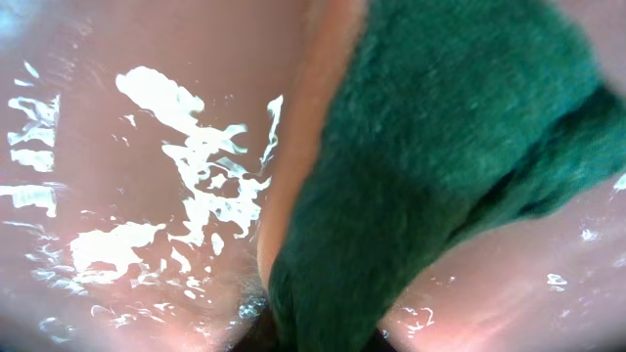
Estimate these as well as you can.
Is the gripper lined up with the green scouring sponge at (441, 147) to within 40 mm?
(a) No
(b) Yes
a

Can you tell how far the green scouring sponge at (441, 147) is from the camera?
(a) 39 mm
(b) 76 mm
b

